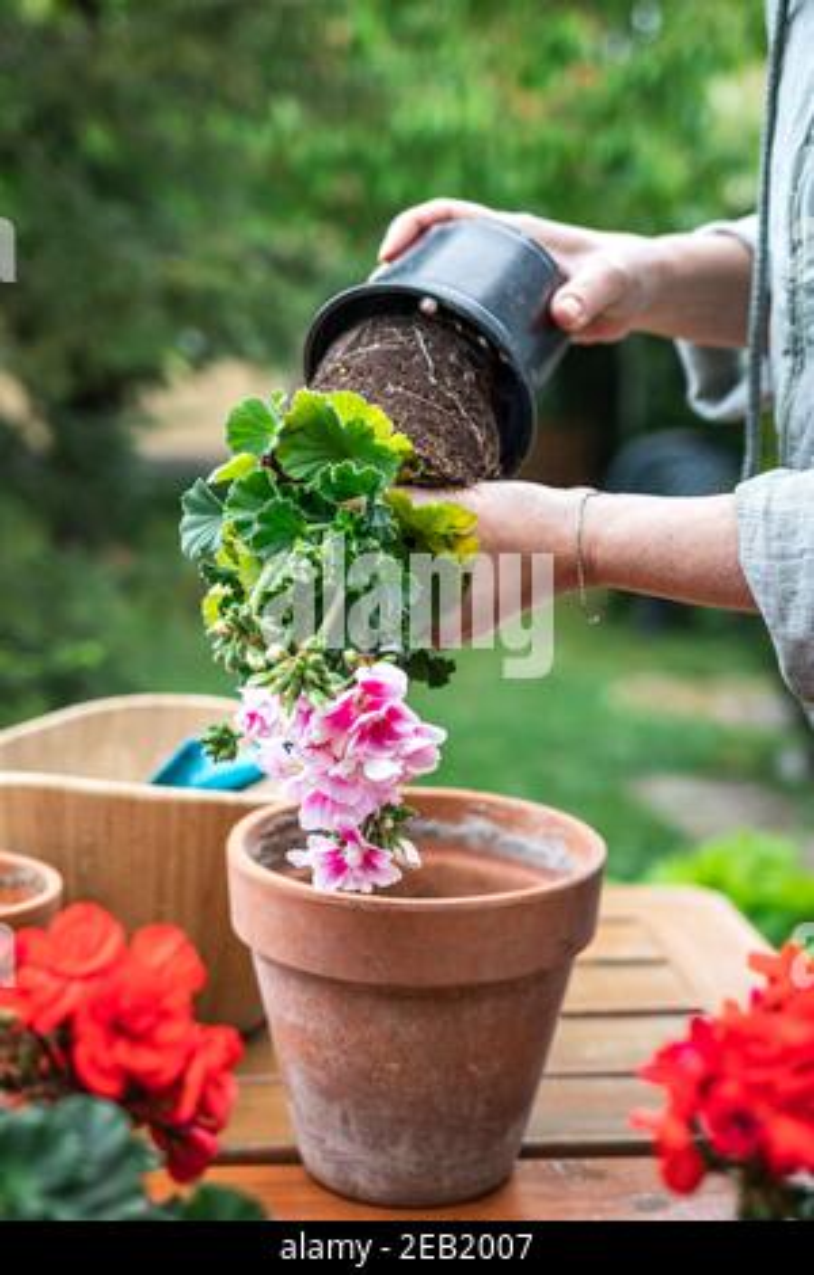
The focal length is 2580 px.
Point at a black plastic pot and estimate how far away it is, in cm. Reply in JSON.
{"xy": [478, 299], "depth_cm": 130.1}
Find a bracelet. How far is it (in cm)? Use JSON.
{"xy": [582, 560], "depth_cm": 123.2}
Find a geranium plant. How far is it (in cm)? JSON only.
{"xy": [324, 619], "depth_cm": 115.9}
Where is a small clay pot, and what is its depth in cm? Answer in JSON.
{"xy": [419, 991], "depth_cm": 118.5}
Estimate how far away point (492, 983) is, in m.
1.191
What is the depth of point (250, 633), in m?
1.150
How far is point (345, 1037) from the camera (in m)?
1.202
